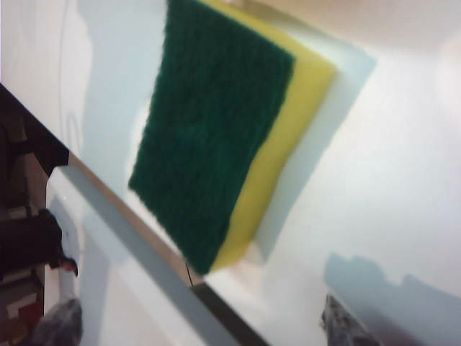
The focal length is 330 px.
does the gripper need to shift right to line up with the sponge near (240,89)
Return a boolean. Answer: True
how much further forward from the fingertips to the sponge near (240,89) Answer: Around 2 in forward.
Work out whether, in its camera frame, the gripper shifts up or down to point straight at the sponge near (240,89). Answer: Head up to aim at the sponge near (240,89).
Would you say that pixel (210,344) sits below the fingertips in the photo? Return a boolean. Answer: True.
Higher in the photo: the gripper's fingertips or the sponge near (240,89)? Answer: The sponge near (240,89) is higher in the photo.
